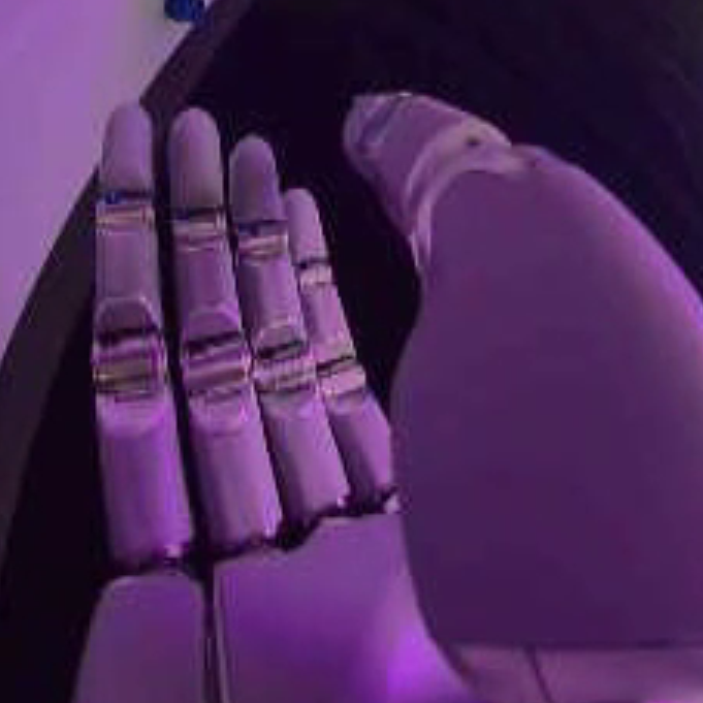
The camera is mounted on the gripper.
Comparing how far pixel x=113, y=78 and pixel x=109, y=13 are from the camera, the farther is pixel x=113, y=78.
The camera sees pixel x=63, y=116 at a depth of 17.6 cm.
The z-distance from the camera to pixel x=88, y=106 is 19.4 cm.
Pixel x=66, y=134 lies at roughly 18.6 cm from the camera.
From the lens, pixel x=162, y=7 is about 21.5 cm away.
